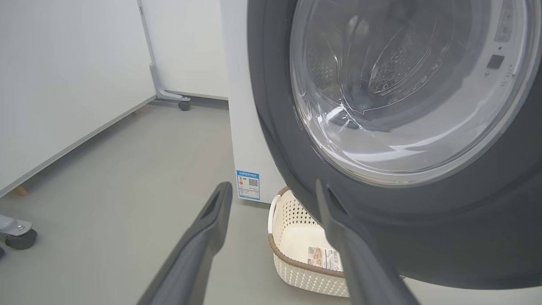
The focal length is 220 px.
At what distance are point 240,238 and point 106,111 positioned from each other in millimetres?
727

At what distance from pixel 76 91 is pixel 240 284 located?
788mm

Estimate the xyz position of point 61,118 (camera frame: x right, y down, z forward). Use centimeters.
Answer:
(-66.8, -10.9, 66.8)

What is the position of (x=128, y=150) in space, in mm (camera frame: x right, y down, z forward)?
(-459, -8, 691)

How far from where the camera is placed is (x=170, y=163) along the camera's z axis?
0.675 meters

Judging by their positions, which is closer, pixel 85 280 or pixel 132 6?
pixel 85 280

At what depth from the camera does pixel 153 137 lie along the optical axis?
2.512 feet

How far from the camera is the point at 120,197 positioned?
54.0 centimetres

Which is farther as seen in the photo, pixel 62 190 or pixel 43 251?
pixel 62 190

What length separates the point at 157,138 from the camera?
30.30 inches

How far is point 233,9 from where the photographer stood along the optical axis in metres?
0.376

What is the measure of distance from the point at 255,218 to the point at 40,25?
778 millimetres

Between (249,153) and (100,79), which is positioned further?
(100,79)

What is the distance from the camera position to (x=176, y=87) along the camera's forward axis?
1.034 m

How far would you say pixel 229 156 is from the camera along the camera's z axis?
0.758 m

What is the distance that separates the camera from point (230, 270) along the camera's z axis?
1.459 feet

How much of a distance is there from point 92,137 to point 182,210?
476 millimetres

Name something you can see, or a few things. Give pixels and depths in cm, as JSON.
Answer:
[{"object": "basket", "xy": [305, 277], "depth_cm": 38.3}]
